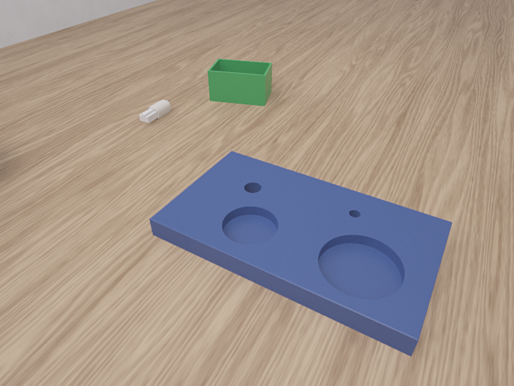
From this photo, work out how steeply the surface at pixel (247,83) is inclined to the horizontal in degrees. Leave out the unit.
90
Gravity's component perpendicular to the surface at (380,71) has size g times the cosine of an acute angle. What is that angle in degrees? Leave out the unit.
0
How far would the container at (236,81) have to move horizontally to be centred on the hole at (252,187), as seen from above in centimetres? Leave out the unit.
20
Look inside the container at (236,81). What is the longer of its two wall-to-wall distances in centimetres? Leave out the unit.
6
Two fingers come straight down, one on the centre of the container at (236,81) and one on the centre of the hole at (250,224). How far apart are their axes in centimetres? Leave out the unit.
24
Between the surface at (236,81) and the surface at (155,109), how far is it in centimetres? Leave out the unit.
9
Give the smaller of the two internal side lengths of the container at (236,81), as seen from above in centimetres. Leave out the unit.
4
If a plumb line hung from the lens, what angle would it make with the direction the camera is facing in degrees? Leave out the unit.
52
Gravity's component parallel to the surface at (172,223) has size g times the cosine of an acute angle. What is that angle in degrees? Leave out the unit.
90
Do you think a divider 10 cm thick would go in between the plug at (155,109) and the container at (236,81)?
no
